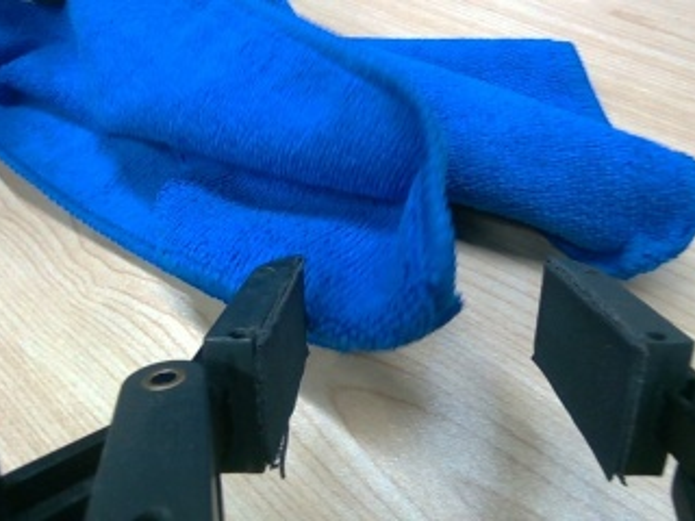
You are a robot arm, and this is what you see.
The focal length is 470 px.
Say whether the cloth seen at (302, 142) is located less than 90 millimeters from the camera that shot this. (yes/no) No.
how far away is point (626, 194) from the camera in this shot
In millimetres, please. Around 112 millimeters.
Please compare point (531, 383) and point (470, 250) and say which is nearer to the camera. Point (531, 383).
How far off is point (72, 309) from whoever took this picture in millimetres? Around 153 millimeters.
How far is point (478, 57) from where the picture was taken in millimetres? Around 184 millimeters.
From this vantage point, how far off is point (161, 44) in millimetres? Around 168 millimeters.
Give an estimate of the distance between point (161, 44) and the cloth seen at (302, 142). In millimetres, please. Around 70 millimeters.
